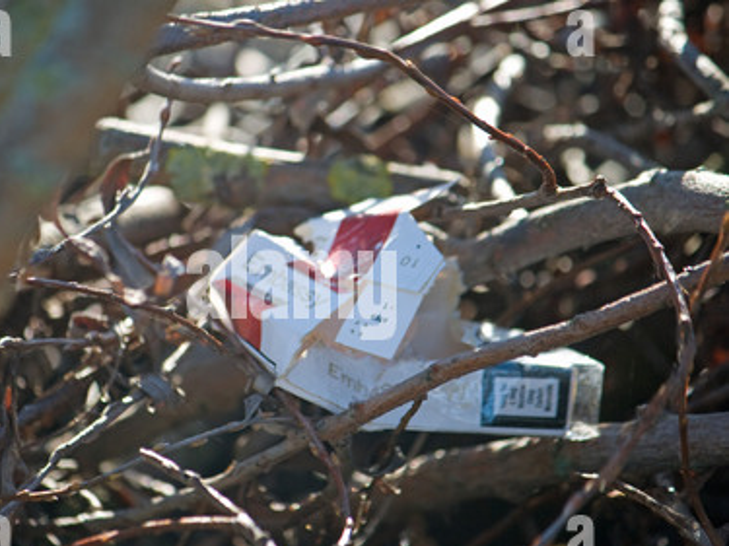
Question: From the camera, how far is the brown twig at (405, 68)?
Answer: 39.9 centimetres from the camera.

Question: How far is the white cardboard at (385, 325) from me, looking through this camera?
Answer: It's roughly 43.2 centimetres from the lens.

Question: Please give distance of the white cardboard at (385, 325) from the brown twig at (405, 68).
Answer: Estimated: 8.6 centimetres.

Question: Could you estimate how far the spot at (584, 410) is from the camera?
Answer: About 44.5 centimetres.

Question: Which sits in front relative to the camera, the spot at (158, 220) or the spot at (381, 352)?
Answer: The spot at (381, 352) is closest.

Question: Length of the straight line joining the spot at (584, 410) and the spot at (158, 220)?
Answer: About 19.8 centimetres.

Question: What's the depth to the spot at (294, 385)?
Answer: Depth: 42.4 centimetres.

